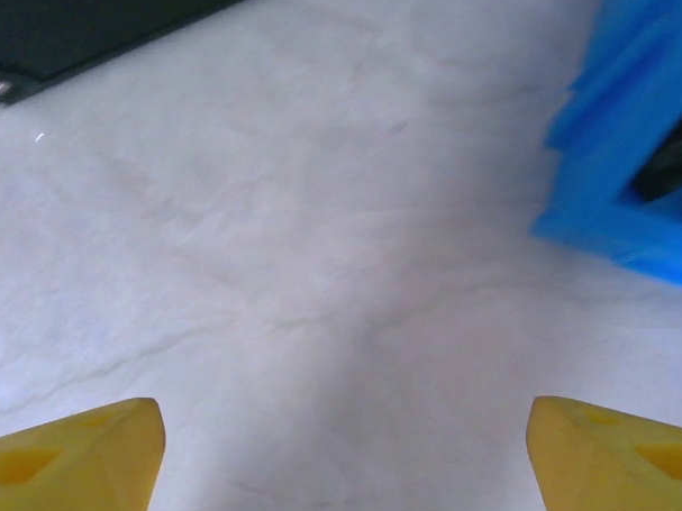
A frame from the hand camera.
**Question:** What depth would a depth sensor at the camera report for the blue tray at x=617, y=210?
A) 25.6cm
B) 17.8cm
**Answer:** B)

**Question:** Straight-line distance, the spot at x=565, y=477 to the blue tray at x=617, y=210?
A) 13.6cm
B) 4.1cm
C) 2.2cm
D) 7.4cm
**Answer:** A)

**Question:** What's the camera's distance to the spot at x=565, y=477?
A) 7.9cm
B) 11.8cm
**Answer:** A)

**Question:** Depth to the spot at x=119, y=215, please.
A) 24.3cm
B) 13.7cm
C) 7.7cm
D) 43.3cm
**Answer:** A)

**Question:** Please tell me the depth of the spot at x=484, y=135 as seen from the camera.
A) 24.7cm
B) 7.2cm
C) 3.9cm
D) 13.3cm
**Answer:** A)

